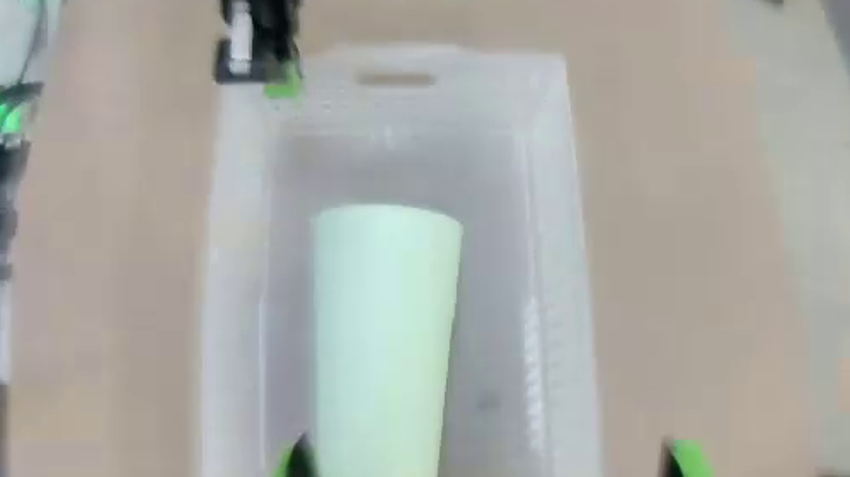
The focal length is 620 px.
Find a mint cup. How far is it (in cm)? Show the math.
Position in the image: (387, 261)
Opposite edges: (315, 359), (448, 359)
Apparent size = 448 - 315 = 133 px
True size ~ 6.8 cm
Depth = focal length * true size / apparent size = 620 * 6.8 / 133 = 31.7 cm
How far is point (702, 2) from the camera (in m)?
0.488
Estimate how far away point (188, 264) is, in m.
0.388
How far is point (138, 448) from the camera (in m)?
0.353
